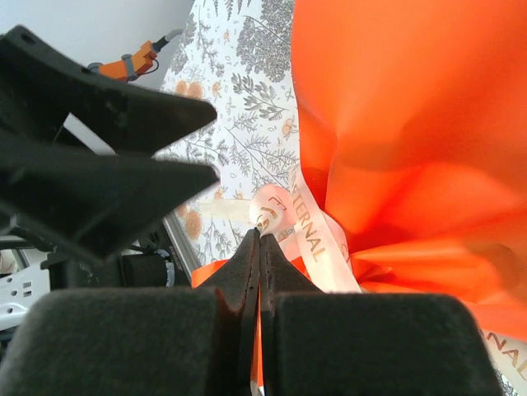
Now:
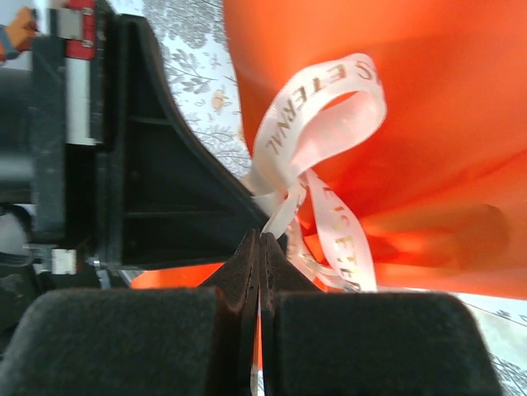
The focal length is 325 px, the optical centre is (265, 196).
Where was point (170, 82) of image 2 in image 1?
[250, 108]
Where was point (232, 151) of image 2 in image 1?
[293, 173]
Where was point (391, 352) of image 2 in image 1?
on the gripper
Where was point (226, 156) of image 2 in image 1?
[288, 177]
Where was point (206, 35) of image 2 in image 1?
[285, 72]
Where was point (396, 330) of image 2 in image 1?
on the gripper
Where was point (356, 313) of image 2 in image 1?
on the gripper
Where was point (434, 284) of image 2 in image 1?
hidden
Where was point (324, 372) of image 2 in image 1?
on the gripper
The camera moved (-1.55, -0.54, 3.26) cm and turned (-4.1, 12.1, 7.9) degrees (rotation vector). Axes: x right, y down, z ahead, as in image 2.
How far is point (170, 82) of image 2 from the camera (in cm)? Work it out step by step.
In image 1: (250, 108)
Lens distortion: small
Without the rotation = (250, 108) rotated by (4.1, -12.1, -7.9) degrees = (164, 87)
Shift in x = 164 - 170 = -6 px, too small to triangulate
Estimated depth ≈ 32.0 cm
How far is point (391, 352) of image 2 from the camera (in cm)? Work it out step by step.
In image 1: it moves with the camera, so can't triangulate
Estimated depth ≈ 3.0 cm
